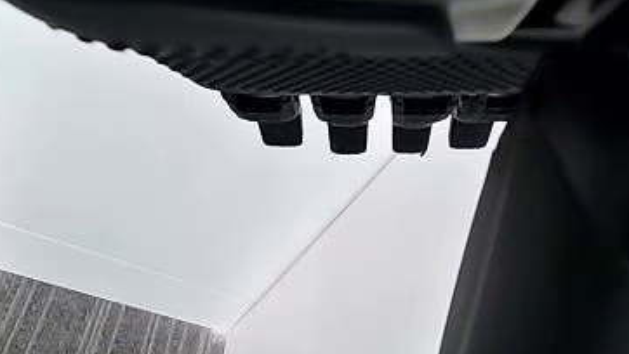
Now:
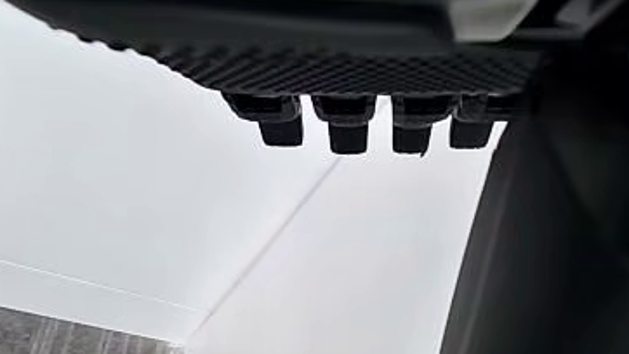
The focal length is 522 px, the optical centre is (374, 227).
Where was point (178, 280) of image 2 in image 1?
[225, 269]
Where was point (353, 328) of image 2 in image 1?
[403, 328]
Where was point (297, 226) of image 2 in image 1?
[346, 223]
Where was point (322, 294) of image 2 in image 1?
[370, 292]
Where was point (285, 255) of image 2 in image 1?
[333, 252]
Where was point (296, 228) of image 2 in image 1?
[344, 225]
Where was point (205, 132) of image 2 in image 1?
hidden
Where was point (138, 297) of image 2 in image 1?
[186, 284]
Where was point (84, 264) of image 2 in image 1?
[138, 250]
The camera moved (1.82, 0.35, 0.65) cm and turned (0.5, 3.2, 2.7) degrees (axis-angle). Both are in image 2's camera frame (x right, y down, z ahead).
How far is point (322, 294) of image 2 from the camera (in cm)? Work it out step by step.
Same point in image 1: (370, 292)
Lens distortion: small
Corrected for the turn = (370, 292) rotated by (-0.5, -3.2, -2.7) degrees = (344, 298)
Shift in x = 344 - 322 = 22 px
Pixels from centre = 344 - 374 = -30 px
Depth = (focal length * move right - pixels from centre * move ahead) / shift = (522 * 1.82 - (-30) * 0.65) / 22 = (950.04 - (-19.5)) / 22 = 969.54 / 22 = 44.1 cm
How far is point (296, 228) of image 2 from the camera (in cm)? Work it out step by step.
Same point in image 1: (344, 225)
Lens distortion: small
Corrected for the turn = (344, 225) rotated by (-0.5, -3.2, -2.7) degrees = (315, 232)
Shift in x = 315 - 296 = 19 px
Pixels from centre = 315 - 374 = -59 px
Depth = (focal length * move right - pixels from centre * move ahead) / shift = (522 * 1.82 - (-59) * 0.65) / 19 = (950.04 - (-38.35)) / 19 = 988.39 / 19 = 52.0 cm
